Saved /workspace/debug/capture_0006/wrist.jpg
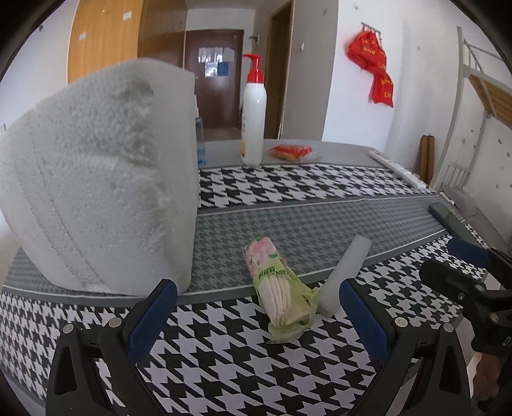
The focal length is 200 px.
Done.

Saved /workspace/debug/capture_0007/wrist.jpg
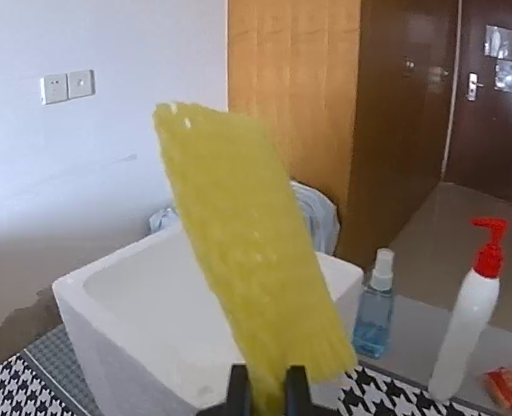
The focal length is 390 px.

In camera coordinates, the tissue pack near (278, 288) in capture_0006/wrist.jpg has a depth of 11.9 cm.
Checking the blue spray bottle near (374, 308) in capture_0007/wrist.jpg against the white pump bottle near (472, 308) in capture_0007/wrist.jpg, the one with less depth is the white pump bottle.
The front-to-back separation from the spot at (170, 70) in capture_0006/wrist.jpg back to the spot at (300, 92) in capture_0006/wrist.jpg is 134.6 cm.
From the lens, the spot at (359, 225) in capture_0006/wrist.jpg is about 23.1 cm away.
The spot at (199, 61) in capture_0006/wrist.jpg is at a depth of 248.1 cm.
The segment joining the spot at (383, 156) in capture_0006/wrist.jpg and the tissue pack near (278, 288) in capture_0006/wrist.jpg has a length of 51.7 cm.
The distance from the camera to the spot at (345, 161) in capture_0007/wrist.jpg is 144.0 cm.
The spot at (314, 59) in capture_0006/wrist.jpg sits 109.2 cm from the camera.
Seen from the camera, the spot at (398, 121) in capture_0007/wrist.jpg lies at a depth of 185.7 cm.
